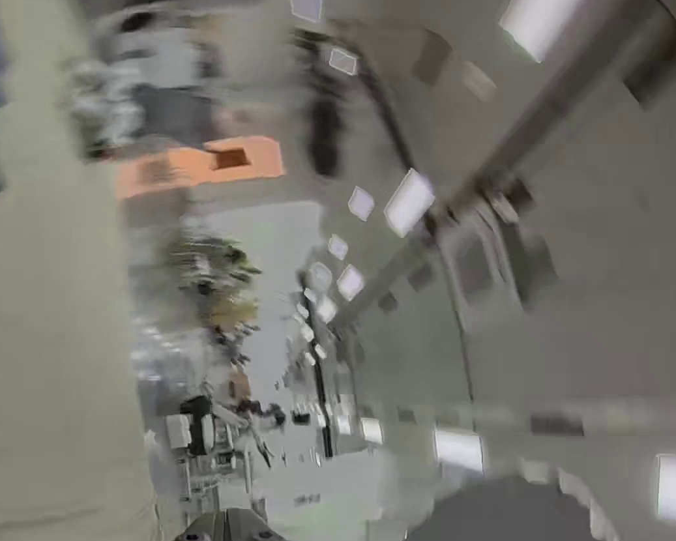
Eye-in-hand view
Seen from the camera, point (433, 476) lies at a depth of six hundred six centimetres.
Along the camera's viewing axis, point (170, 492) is two hundred seventy-five centimetres out.
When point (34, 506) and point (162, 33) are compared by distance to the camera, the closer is point (34, 506).
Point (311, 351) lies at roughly seven hundred eighty-three centimetres from the camera.
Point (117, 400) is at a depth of eighty-four centimetres.
